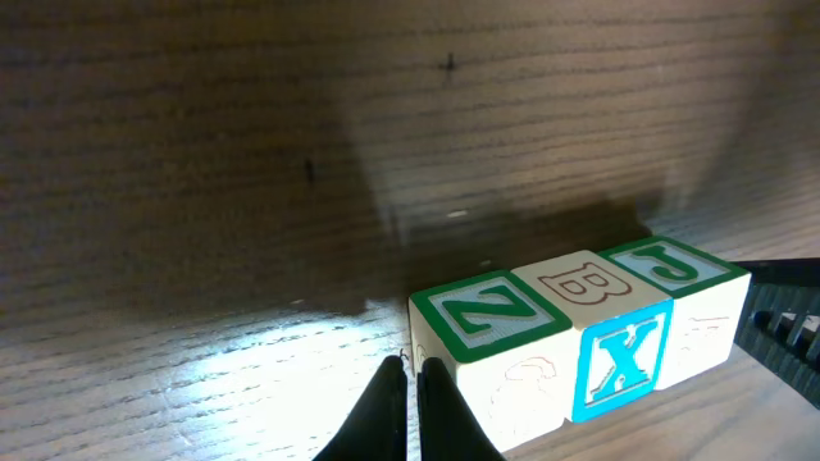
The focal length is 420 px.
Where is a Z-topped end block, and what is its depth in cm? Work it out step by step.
Pixel: (496, 332)
Edges: (433, 288), (564, 413)
Size in the image = √((564 - 433)² + (413 - 288)²) = 181 px
Actual size ≈ 4.2 cm
Distance = focal length × actual size / size in the image = 420 × 4.2 / 181 = 9.7 cm
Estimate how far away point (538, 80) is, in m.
0.102
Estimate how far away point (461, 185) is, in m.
0.104
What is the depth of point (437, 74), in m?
0.092
